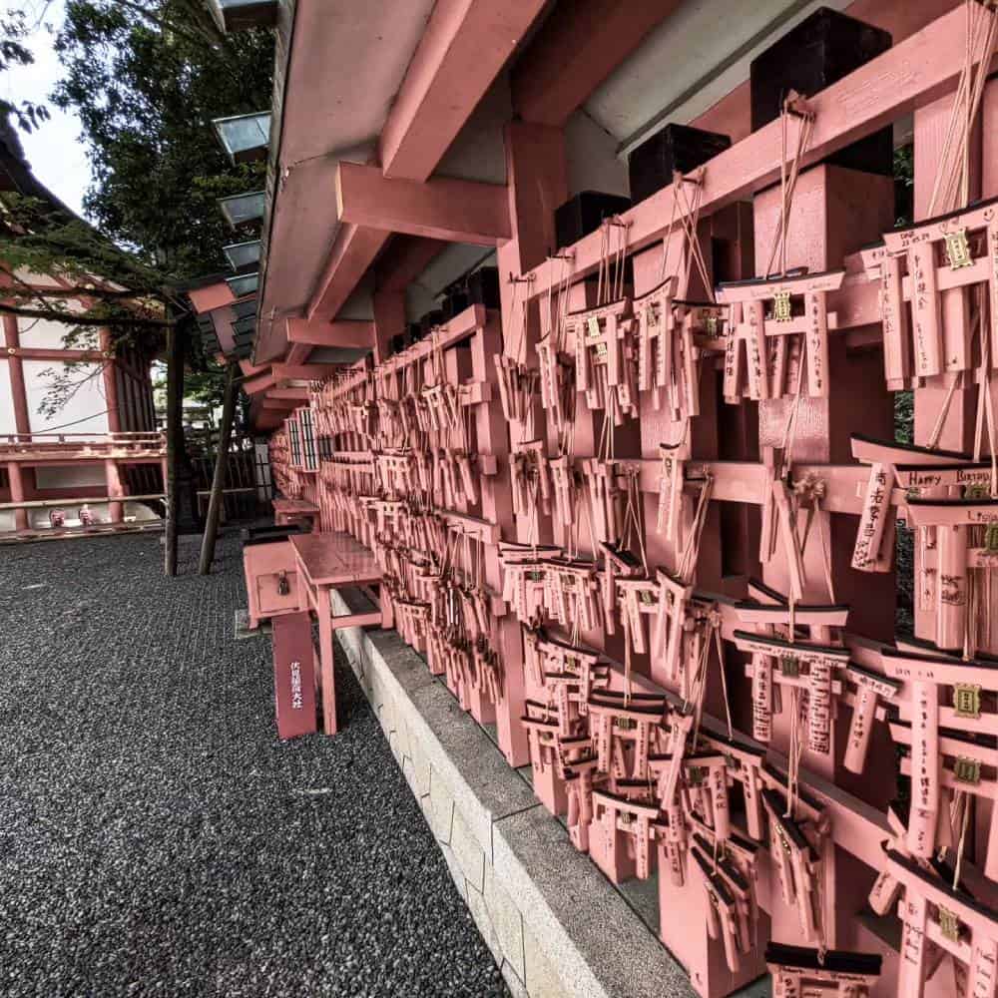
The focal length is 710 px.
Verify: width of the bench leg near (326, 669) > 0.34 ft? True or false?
false
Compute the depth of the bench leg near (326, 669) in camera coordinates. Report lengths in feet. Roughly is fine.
14
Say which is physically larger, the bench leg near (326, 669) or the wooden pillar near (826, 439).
wooden pillar
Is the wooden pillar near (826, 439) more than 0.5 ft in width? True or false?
true
